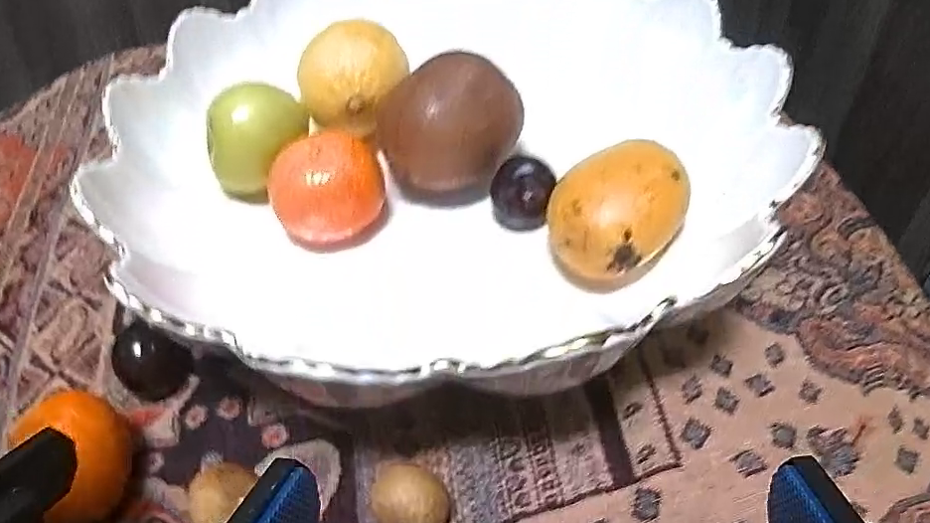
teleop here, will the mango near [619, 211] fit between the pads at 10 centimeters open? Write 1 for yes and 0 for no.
1
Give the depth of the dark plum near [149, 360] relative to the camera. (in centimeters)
That's 18 centimeters.
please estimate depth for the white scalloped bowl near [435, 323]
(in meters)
Approximately 0.22 meters.
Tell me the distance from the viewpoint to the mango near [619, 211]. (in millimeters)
That's 204 millimeters.
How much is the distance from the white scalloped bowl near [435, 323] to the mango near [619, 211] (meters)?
My estimate is 0.08 meters.
